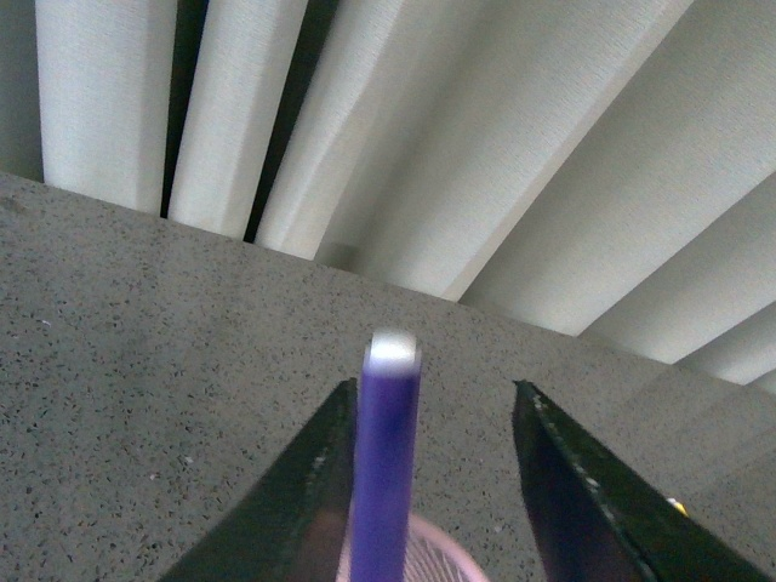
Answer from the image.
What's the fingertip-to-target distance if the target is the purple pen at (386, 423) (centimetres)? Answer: Roughly 1.2cm
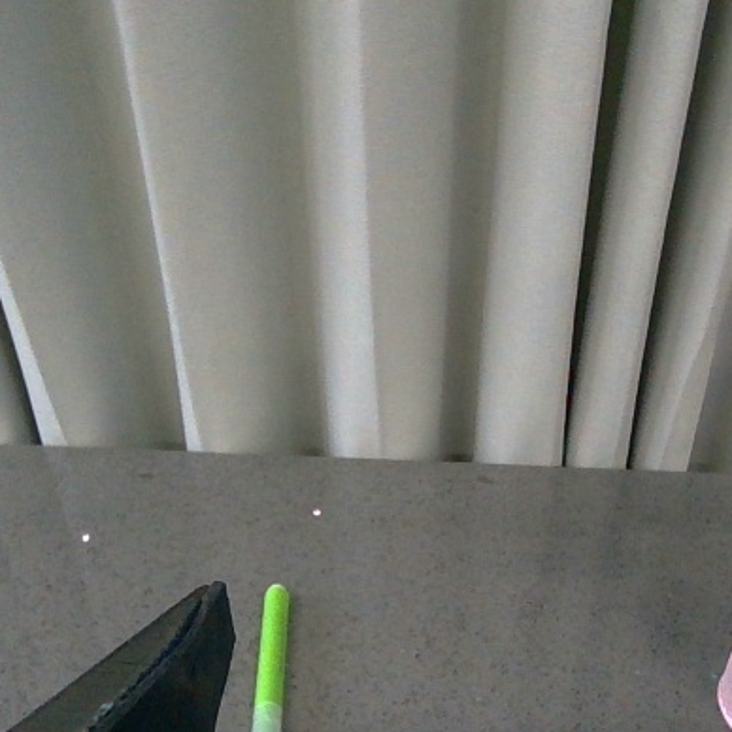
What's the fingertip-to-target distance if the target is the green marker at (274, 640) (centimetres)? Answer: Roughly 38.6cm
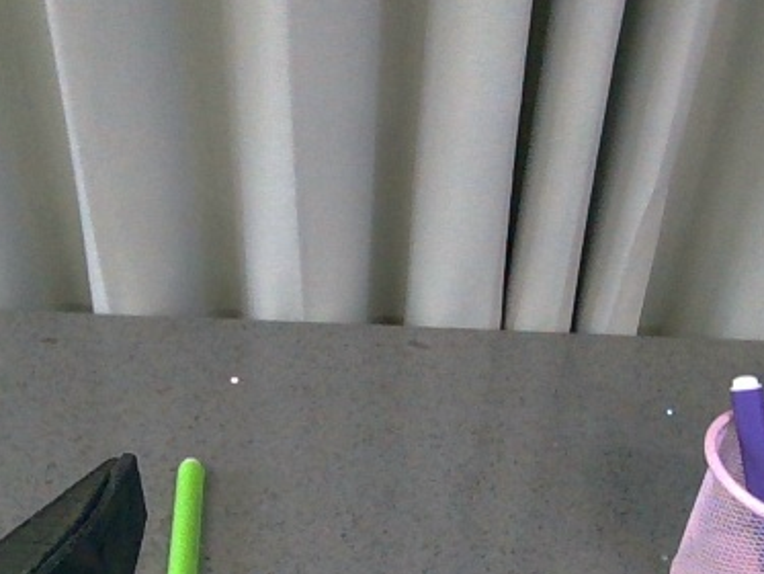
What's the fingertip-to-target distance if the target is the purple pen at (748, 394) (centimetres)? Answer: Roughly 34.2cm
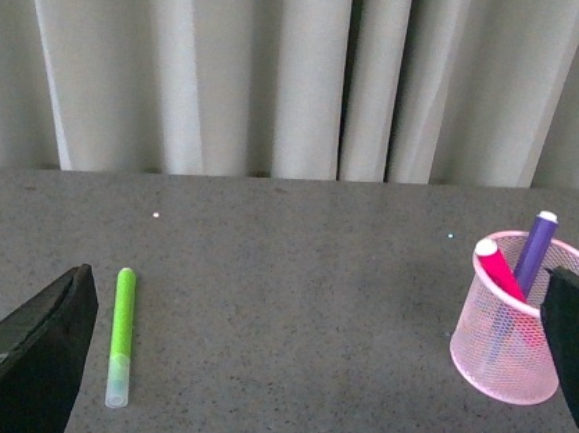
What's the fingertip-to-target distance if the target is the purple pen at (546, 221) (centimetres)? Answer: Roughly 32.7cm
